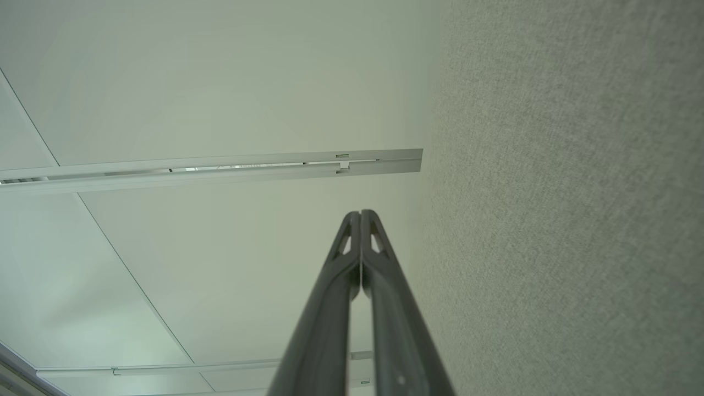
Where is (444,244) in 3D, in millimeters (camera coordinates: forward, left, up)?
(322, -114, -55)

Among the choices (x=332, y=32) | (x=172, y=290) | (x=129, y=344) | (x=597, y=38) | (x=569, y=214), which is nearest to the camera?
(x=597, y=38)

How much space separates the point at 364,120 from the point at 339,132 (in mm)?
73

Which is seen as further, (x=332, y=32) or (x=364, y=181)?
(x=364, y=181)

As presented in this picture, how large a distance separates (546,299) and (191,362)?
4.984 ft

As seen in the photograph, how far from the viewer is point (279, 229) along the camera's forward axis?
0.860 meters

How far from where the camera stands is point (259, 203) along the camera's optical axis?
80.8 cm

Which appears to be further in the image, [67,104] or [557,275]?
[67,104]

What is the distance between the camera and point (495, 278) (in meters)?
0.220

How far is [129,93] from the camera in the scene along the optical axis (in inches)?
24.75

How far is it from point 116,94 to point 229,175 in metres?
0.315

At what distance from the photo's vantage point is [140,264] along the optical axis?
35.44 inches

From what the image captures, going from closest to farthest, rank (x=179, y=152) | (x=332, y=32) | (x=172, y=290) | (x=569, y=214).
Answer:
(x=569, y=214), (x=332, y=32), (x=179, y=152), (x=172, y=290)

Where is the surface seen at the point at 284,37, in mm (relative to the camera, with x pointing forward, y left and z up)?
(584, 140, 348)

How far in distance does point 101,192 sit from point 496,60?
982 millimetres

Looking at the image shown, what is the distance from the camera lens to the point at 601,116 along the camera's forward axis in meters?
0.127

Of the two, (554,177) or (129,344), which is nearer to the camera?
(554,177)

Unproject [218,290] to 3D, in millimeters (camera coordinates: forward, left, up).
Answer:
(990, 476, -340)

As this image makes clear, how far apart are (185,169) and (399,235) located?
2.195ft

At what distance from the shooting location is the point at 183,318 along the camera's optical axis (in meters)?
1.056

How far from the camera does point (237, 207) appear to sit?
0.809 metres

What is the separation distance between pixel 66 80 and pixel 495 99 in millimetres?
892

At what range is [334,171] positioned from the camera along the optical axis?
76.7 centimetres
